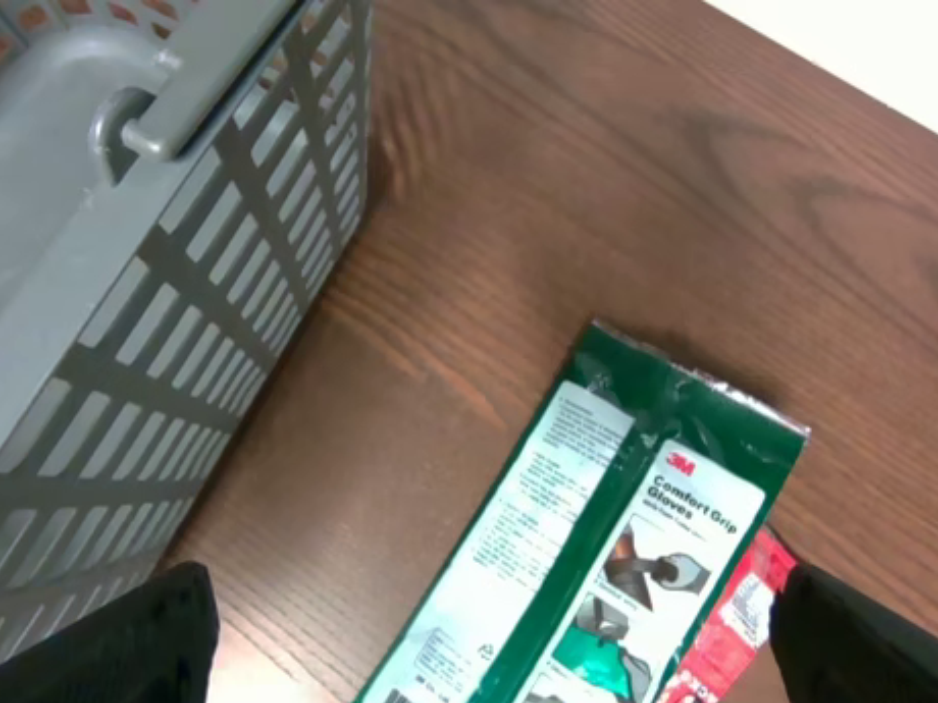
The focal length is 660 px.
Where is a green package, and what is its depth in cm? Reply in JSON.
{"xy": [547, 634], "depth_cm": 35.1}
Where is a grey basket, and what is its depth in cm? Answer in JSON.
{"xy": [102, 151], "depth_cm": 16.1}
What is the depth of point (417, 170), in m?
0.440
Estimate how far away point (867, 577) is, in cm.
40.6
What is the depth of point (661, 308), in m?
0.433
